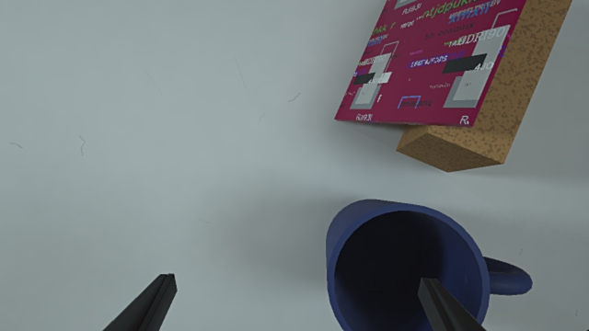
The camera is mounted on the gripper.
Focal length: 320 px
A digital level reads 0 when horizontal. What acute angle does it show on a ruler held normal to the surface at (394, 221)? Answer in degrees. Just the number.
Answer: 90
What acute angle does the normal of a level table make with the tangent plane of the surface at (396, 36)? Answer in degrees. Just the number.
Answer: 33
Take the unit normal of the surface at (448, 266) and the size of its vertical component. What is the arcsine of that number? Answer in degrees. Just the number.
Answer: 0
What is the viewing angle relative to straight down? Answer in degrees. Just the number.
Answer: 7
